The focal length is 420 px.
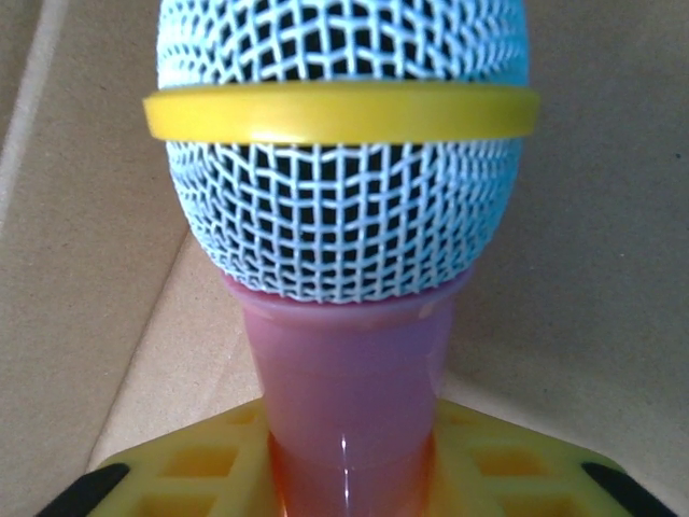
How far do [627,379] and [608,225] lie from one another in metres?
0.04

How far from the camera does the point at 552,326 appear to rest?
10.6 centimetres

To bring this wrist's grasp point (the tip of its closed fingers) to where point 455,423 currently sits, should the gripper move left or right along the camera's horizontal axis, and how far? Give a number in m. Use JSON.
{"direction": "right", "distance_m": 0.019}

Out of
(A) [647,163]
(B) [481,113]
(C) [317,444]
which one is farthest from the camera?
(A) [647,163]

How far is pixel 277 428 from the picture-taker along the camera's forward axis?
0.07m

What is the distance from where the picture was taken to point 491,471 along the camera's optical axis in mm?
70

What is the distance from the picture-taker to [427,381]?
0.223 ft

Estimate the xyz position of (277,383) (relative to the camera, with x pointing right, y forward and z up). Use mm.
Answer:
(-11, 67, -19)

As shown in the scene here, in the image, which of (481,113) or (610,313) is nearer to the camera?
(481,113)

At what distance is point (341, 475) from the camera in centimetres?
7.0

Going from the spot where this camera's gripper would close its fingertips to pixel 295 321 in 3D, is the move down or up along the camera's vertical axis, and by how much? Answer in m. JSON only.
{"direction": "up", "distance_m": 0.026}

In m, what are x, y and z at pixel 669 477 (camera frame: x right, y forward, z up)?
(0.079, 0.102, -0.052)

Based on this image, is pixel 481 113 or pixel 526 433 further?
pixel 526 433

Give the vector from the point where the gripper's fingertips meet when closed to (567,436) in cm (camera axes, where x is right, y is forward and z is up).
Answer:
(5.6, 1.5, -1.0)

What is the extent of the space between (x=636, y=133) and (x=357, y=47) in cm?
8.3

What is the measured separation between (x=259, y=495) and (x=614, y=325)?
8.9cm

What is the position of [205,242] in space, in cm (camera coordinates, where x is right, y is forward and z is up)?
(-2.1, 6.1, 0.3)

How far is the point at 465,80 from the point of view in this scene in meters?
0.05

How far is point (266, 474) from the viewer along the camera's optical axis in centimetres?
6.9

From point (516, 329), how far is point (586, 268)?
0.02 m

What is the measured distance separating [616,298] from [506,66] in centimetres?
7.5

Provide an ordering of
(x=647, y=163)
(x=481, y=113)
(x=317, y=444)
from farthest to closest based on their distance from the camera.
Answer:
(x=647, y=163), (x=317, y=444), (x=481, y=113)

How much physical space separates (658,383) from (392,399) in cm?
7.7

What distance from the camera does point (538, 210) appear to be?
0.10 meters

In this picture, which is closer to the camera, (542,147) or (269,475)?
(269,475)

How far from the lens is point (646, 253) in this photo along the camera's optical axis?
0.10 metres

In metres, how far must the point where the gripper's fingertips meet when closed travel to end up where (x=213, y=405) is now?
0.07
